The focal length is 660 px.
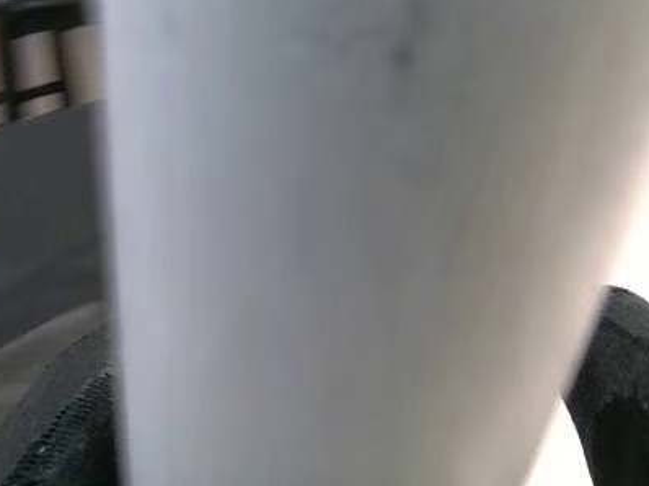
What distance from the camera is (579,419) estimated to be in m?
0.09

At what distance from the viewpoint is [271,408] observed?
5.6 centimetres

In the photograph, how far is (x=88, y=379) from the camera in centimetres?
7.1

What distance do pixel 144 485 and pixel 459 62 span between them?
1.97 inches

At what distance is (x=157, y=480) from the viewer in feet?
0.21

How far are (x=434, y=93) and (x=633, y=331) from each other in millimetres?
42

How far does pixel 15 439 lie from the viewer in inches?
2.57

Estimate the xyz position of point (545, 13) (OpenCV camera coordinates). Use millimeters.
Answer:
(17, -18, 51)

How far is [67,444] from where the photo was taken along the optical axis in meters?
0.06

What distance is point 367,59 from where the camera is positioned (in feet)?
0.16

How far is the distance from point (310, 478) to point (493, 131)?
0.03m

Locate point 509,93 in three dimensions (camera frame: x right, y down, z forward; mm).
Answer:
(15, -12, 53)

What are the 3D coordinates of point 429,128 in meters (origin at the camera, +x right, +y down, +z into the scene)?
(0.008, -0.009, 0.052)

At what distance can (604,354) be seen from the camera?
7.8 cm

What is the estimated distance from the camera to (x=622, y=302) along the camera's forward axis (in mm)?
81
